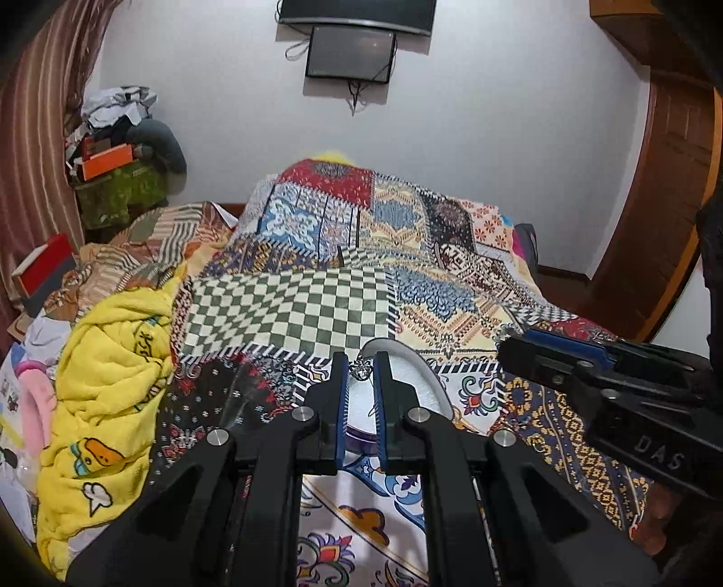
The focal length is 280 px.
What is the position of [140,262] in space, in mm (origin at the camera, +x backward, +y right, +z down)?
(-613, -646, -85)

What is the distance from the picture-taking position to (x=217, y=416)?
20.4 centimetres

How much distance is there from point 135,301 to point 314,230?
380 millimetres

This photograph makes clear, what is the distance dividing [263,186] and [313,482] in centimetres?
63.5

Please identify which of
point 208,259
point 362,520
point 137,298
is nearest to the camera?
point 362,520

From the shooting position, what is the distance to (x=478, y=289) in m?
0.534

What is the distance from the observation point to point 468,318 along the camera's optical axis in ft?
1.008

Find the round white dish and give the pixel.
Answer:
(409, 375)

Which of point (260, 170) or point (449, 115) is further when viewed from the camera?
point (260, 170)

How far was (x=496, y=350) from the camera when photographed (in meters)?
0.275

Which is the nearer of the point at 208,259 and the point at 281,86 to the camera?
the point at 208,259

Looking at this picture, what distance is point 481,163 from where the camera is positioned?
132.9cm

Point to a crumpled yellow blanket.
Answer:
[113,361]

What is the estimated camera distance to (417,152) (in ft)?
4.300

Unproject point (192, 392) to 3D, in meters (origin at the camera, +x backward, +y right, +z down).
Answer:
(-0.229, -0.172, 0.103)

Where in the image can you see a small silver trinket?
[362, 371]

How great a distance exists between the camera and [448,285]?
1.204 ft

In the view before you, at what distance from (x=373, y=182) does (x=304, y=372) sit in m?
0.630

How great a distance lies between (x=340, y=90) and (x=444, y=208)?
2.995ft

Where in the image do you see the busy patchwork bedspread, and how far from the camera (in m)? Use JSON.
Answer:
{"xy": [443, 294], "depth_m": 0.337}

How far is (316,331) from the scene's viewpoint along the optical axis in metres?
0.269
